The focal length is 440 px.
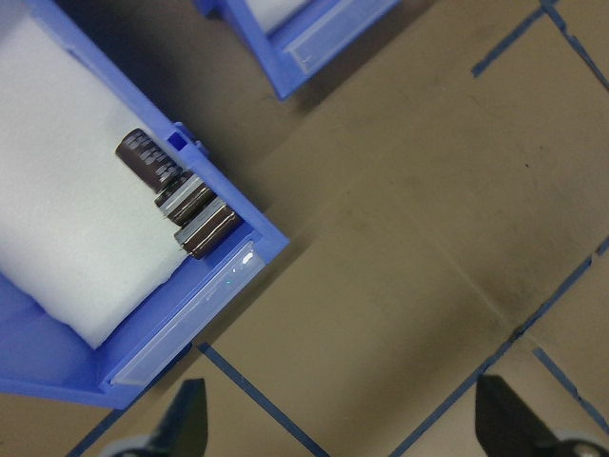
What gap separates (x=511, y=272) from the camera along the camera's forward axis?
0.46 metres

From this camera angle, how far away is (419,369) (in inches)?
17.94

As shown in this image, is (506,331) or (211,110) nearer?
(211,110)

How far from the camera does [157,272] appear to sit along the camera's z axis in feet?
1.23

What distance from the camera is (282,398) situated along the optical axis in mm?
439

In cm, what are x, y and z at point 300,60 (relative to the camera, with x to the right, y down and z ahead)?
(-0.6, -13.1, 34.3)

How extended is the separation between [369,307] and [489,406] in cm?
31.0

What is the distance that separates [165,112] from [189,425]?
330 millimetres

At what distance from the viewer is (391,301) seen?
1.460 ft

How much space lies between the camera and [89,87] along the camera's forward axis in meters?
0.34

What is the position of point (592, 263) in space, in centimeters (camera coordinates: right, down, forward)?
(30.5, 3.8, 47.2)

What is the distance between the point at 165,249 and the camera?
373 millimetres

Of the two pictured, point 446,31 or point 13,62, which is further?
point 446,31

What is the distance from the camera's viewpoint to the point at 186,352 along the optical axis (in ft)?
1.37

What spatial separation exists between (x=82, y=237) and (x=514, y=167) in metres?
0.41

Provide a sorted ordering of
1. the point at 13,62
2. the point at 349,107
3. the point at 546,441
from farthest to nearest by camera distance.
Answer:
1. the point at 349,107
2. the point at 13,62
3. the point at 546,441

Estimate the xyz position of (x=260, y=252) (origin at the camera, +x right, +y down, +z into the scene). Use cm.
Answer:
(-3.6, 1.9, 33.1)

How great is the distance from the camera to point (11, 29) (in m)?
0.32

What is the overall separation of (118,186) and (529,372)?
17.77 inches

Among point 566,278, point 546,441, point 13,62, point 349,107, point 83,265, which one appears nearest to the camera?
point 546,441

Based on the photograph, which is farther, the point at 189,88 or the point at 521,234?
the point at 521,234

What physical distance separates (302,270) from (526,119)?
0.901 feet

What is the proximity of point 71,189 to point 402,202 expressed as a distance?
29.5cm
